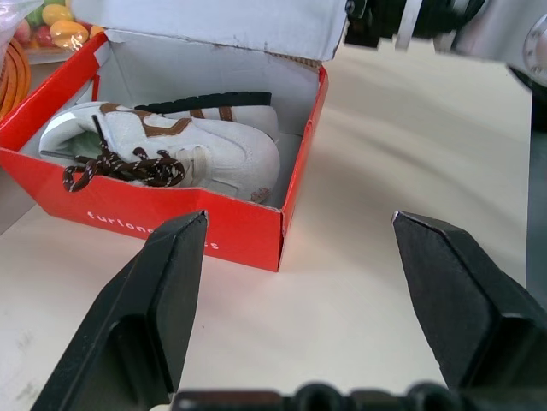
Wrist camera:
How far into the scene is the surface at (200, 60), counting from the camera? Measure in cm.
It's 26.4 centimetres away.
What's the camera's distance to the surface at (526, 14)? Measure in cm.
About 17.4 centimetres.
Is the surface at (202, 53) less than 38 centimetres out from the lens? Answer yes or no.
Yes
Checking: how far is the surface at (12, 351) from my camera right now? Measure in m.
It's about 0.205 metres away.
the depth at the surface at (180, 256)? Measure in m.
Maybe 0.076 metres.
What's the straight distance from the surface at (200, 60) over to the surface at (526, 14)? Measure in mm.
About 211 millimetres, straight-line.
